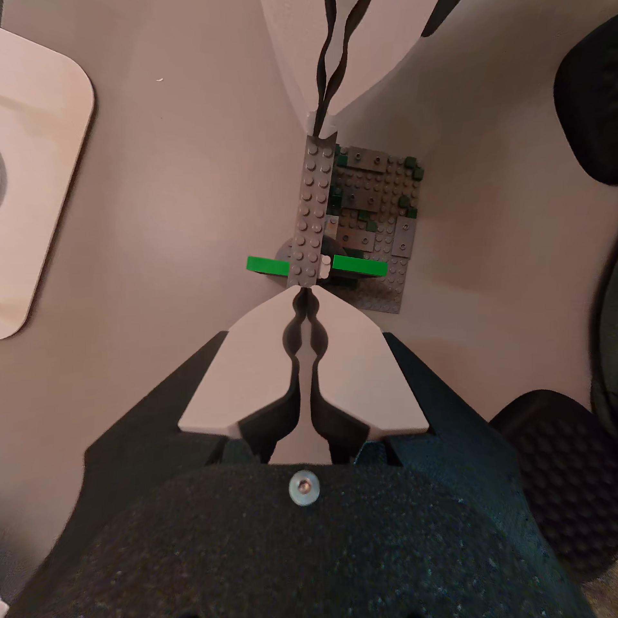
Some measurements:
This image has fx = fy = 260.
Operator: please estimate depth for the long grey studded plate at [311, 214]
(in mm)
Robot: 142mm
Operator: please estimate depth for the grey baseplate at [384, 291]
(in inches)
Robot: 8.8in
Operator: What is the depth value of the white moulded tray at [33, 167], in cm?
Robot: 19.9cm
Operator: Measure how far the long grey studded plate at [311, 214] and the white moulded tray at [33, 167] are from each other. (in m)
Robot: 0.227m
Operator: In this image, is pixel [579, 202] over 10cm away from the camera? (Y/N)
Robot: Y
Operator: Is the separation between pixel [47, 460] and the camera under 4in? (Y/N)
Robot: N
